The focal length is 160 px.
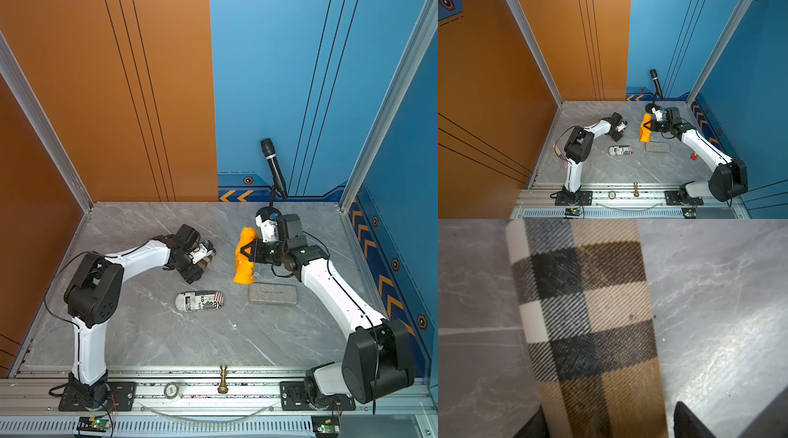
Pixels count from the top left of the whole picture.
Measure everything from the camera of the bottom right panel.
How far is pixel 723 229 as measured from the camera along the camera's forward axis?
0.092 meters

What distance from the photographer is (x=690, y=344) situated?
0.103 m

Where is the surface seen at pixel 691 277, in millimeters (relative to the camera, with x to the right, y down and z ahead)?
(48, -29, 97)

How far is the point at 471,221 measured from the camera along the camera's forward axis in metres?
0.103

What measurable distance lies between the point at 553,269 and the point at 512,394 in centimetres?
9.6

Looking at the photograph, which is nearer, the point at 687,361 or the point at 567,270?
the point at 567,270

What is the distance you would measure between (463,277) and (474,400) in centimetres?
8.1

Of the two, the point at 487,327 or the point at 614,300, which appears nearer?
the point at 614,300

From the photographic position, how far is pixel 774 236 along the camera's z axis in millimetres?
90

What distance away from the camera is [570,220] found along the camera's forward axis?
0.061m

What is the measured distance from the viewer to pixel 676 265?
0.317 feet

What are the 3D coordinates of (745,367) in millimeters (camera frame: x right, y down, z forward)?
(83, 22, 103)

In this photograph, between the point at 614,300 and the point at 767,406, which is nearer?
the point at 614,300

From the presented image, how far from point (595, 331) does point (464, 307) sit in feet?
0.342

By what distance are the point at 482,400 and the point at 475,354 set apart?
0.031 metres

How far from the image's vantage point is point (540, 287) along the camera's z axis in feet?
0.213

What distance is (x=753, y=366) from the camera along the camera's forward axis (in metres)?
0.102

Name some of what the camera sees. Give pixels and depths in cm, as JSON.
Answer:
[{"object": "brown-and-beige checked fabric eyeglass case", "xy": [588, 307], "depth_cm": 6.5}]
